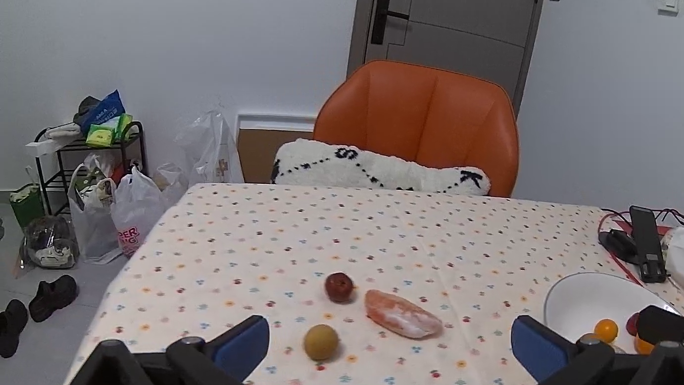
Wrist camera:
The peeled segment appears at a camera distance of 0.299m.
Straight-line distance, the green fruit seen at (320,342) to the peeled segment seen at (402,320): 0.073m.
